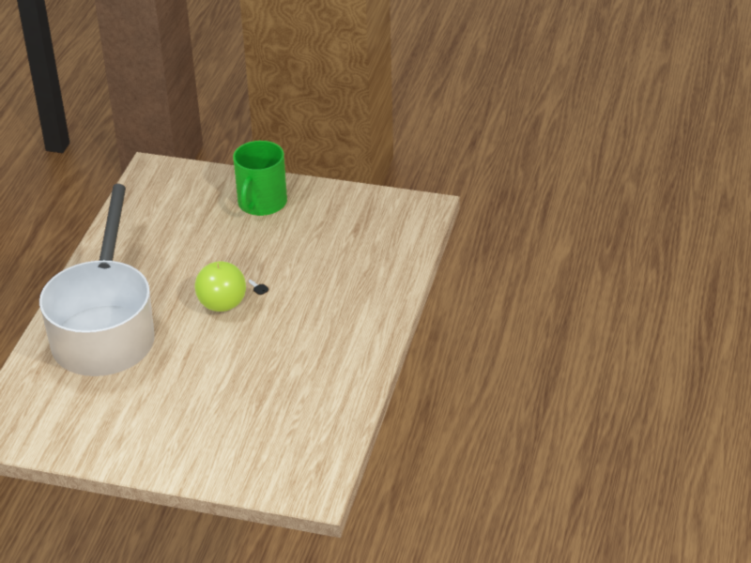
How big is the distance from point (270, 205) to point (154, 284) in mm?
261

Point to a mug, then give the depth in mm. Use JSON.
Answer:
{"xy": [260, 177], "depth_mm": 2831}

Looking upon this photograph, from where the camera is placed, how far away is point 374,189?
2933mm

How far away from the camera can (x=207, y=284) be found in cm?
264.7

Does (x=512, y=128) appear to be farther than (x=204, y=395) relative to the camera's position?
Yes

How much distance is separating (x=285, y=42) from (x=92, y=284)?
156.4 cm

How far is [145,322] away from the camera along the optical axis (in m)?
2.587

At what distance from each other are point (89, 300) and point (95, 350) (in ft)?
0.543

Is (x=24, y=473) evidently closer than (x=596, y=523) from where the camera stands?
Yes

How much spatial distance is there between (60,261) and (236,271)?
1669 mm

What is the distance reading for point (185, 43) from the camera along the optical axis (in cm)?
433.6

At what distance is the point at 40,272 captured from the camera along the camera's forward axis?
4198 mm

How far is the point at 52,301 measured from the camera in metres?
2.632

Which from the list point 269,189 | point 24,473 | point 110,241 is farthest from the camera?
point 269,189

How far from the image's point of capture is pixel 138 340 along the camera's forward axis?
8.472ft

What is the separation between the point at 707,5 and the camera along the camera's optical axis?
5.090m

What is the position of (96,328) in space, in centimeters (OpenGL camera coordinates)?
(-44.8, -7.6, -266.4)

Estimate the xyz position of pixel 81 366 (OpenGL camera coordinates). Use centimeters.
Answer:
(-45.6, -13.2, -257.6)
